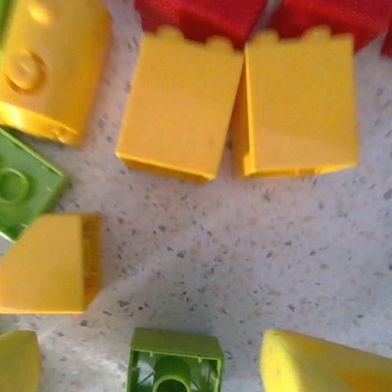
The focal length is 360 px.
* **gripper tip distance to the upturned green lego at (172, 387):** 1.8 in
